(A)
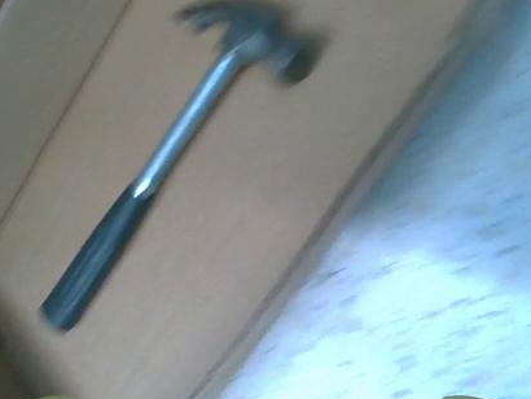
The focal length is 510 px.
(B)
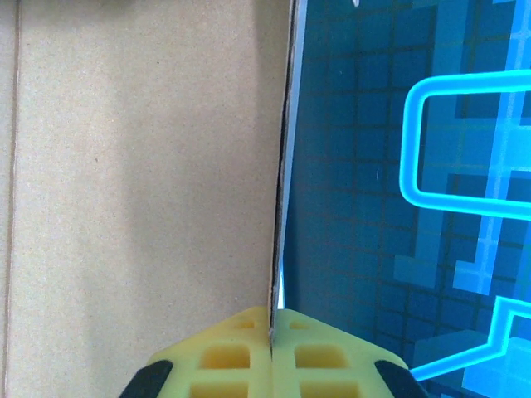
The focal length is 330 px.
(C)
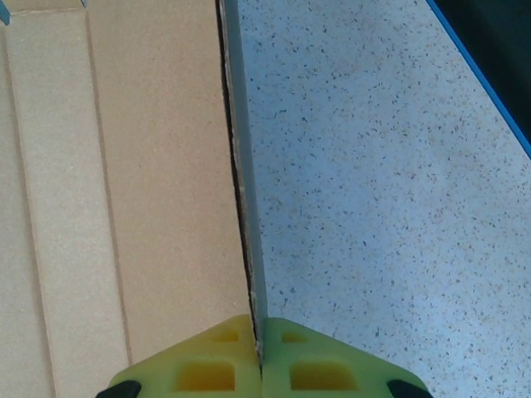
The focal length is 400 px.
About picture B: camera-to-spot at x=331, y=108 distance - 0.370 m
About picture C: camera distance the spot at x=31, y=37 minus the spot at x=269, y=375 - 0.172 m
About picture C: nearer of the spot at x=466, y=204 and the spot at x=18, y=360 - the spot at x=18, y=360
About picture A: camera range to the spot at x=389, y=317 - 0.176 m
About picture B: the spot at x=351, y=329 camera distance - 0.443 m
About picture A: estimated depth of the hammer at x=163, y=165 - 0.229 m
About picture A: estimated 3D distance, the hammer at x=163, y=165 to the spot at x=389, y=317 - 0.118 m
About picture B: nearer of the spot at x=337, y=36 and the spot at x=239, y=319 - the spot at x=239, y=319
